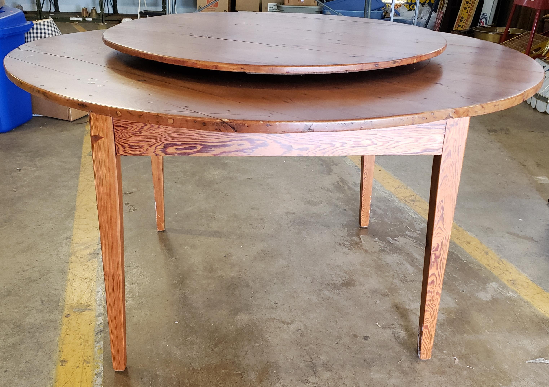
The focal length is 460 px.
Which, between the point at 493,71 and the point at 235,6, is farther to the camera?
the point at 235,6

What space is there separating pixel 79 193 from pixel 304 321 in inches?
61.1

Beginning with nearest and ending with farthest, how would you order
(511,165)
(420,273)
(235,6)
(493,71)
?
(493,71), (420,273), (511,165), (235,6)

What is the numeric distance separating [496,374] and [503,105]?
927mm

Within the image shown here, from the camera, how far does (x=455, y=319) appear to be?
1.74 meters

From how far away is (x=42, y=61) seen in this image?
52.6 inches

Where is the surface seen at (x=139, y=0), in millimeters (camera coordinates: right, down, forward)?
(-1651, -2356, 5574)

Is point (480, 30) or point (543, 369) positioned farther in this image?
point (480, 30)

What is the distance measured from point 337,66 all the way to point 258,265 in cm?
108

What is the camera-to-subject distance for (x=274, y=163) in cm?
303

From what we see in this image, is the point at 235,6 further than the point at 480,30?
Yes

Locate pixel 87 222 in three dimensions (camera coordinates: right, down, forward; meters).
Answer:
(-0.94, 0.14, 2.30)

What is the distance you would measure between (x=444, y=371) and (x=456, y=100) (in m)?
0.93

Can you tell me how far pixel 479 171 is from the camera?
297 centimetres

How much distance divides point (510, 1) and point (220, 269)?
5868 mm

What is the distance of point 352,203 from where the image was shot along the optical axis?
256 centimetres

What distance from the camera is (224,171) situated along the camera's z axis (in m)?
2.90

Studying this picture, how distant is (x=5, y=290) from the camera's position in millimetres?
1811

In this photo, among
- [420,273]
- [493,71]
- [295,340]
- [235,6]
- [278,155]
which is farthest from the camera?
[235,6]

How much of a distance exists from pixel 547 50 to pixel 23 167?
456 cm

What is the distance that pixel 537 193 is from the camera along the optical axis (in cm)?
270

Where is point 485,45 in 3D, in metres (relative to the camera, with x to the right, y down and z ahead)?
(0.81, -0.57, 1.74)

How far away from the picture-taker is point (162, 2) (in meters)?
7.79
